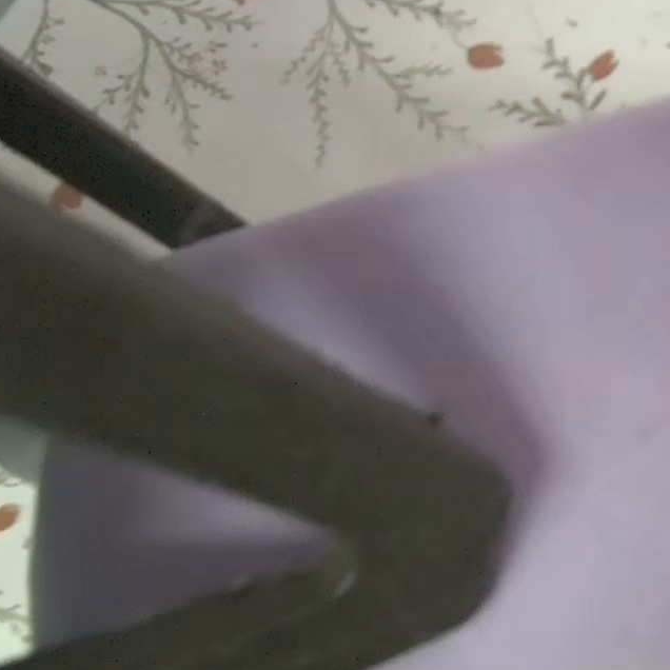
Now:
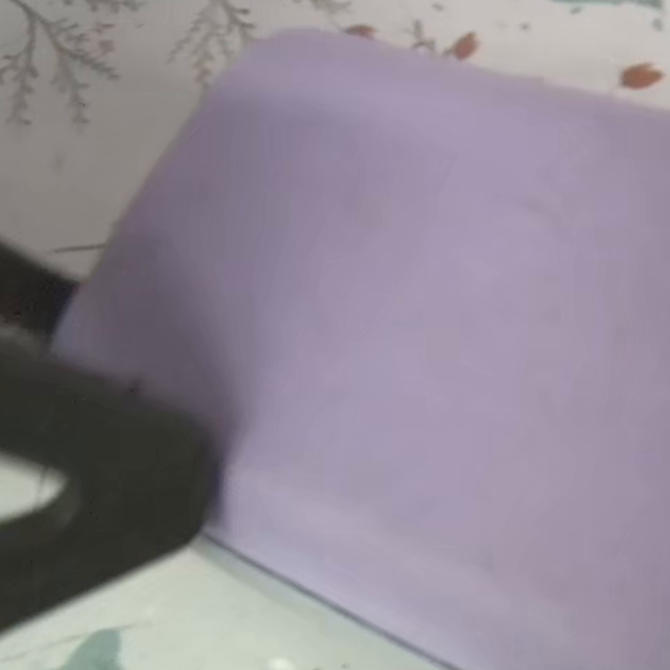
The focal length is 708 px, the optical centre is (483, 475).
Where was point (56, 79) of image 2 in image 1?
[168, 99]
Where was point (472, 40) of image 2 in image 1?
[611, 59]
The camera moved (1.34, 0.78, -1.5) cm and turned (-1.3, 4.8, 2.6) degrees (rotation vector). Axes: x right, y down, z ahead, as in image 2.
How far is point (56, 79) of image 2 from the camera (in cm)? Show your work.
Same point in image 1: (168, 99)
Lens distortion: small, but non-square pixels can throw off triangulation
Depth ≈ 19.1 cm
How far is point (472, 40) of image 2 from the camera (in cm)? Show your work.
Same point in image 1: (611, 59)
Lens distortion: small, but non-square pixels can throw off triangulation
Depth ≈ 16.5 cm
